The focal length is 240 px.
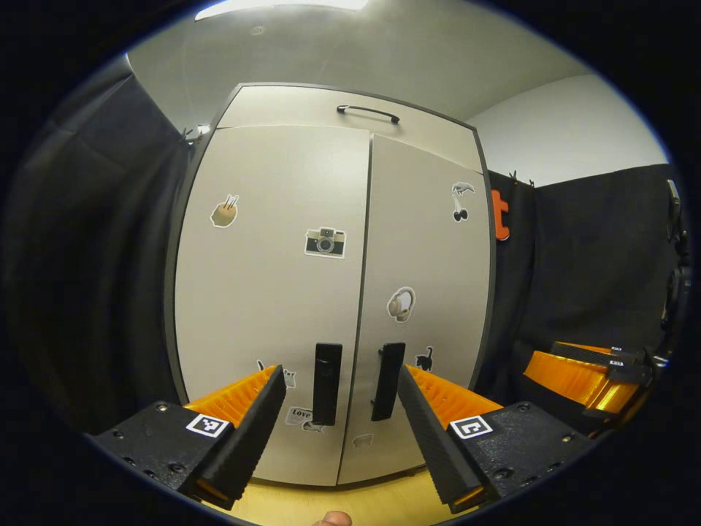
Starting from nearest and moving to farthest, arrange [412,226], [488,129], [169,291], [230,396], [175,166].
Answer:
[230,396], [169,291], [412,226], [175,166], [488,129]

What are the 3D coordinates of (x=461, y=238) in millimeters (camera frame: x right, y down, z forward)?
(175, -44, 339)

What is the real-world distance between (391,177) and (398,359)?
0.932ft

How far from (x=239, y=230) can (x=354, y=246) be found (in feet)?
0.46

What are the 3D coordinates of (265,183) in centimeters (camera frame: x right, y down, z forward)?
(-10.6, -11.4, 26.5)

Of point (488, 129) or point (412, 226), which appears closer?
point (412, 226)

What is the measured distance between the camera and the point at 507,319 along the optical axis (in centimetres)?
84.1

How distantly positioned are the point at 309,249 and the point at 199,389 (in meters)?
0.26

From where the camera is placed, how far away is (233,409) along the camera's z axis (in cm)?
7.8

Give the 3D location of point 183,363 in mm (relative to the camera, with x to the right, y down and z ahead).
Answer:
(-215, 147, 218)

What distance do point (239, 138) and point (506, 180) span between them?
1.31 m

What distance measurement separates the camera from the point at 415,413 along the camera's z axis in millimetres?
93

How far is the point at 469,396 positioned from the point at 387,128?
1.443 ft

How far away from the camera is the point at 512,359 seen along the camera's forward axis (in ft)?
2.54

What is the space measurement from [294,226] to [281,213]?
0.02 m

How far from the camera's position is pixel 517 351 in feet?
2.52

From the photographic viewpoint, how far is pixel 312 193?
0.28 metres

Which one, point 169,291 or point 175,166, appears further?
point 175,166

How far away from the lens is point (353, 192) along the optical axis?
0.946 feet

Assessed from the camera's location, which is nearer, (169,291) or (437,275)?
(169,291)

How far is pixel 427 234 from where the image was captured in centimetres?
32.0

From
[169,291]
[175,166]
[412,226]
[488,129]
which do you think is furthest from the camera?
[488,129]

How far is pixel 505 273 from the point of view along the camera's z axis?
90.3 cm
